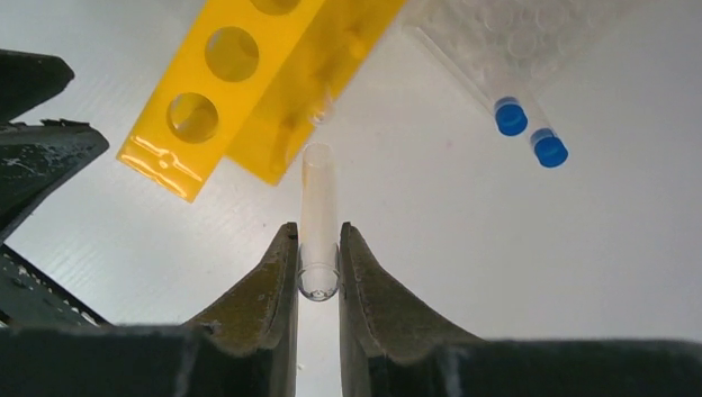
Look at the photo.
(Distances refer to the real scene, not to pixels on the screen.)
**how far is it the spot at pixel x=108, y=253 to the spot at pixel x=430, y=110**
23.1 cm

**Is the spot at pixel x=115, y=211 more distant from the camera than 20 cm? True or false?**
true

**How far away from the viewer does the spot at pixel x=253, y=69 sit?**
19.8 cm

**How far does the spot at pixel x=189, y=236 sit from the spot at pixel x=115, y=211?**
5.0 cm

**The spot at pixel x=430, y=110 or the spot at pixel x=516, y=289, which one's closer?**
the spot at pixel x=430, y=110

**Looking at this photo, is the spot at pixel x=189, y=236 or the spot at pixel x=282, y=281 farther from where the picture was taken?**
the spot at pixel x=189, y=236

